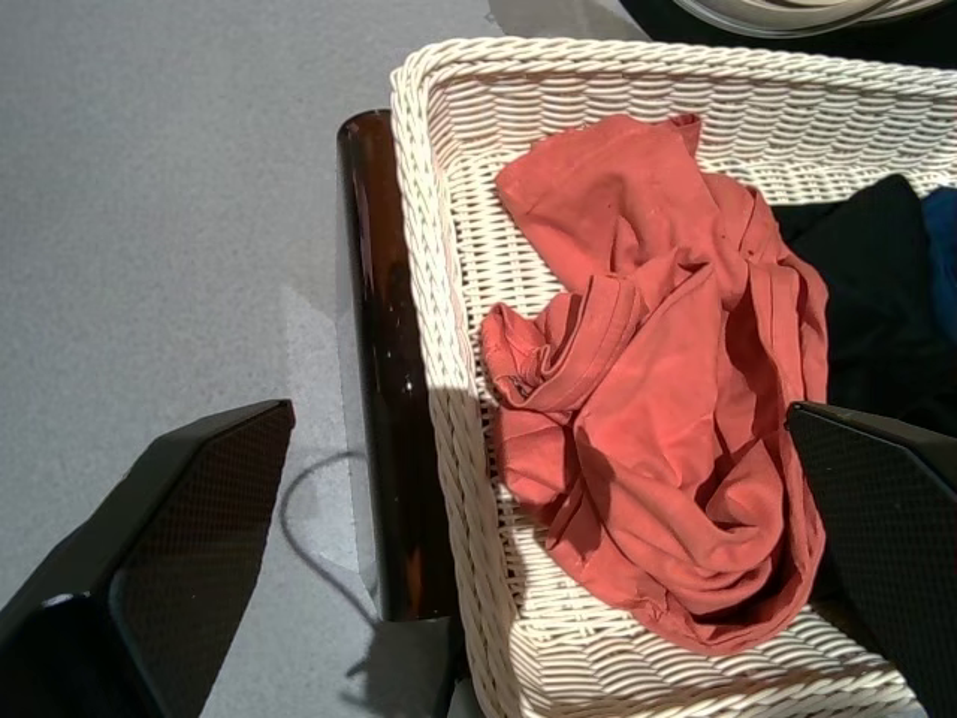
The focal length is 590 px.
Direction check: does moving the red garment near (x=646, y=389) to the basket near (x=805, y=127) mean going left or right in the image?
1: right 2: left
1
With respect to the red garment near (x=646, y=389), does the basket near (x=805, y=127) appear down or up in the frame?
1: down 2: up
2
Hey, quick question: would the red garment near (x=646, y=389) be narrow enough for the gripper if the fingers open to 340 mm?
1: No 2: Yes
2
